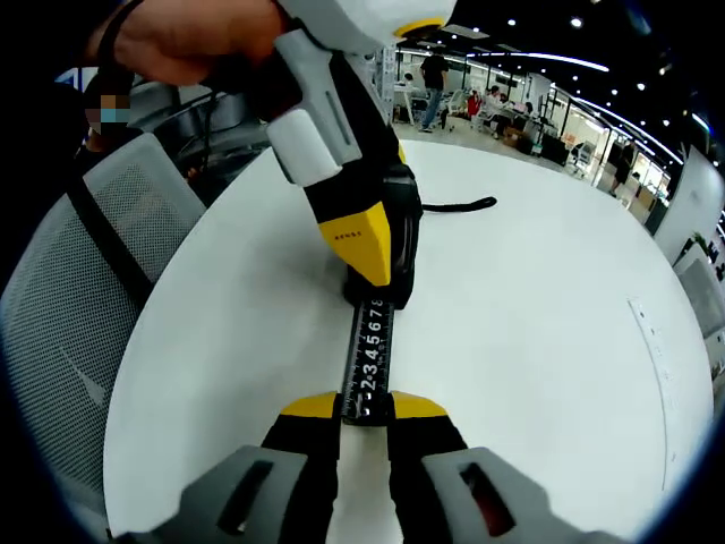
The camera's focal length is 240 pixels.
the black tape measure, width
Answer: Maybe 23mm.
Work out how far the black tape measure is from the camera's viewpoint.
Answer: 139mm from the camera.
